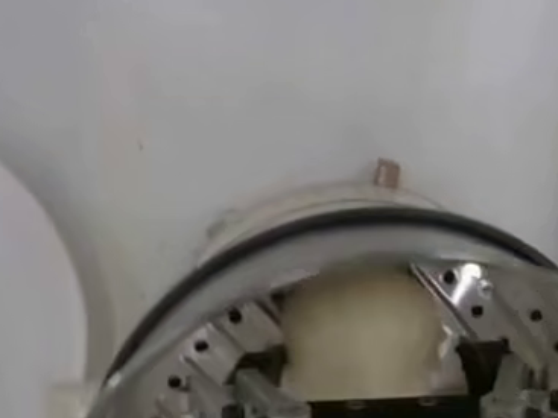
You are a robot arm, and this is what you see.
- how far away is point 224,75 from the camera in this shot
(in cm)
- about 36.7 centimetres
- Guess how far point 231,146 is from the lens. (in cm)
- about 37.8 centimetres
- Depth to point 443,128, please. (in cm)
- about 37.8 centimetres
